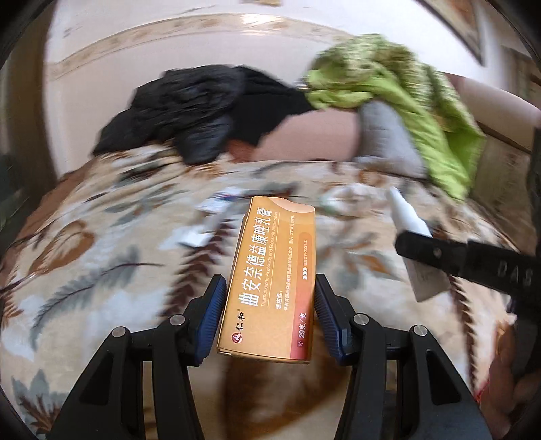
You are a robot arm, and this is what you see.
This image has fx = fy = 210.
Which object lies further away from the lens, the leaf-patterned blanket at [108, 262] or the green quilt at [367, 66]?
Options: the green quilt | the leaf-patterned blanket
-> the green quilt
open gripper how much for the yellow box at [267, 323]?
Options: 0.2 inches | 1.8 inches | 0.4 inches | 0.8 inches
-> 1.8 inches
